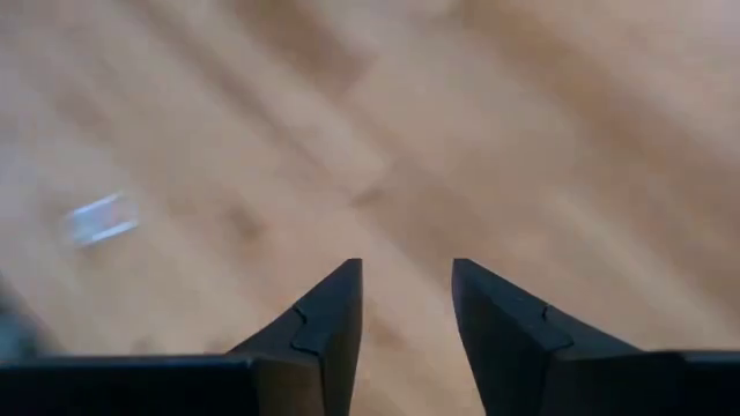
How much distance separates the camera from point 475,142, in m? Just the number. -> 0.228
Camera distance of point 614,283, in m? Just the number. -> 0.216
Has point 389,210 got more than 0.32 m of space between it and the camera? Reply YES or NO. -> NO
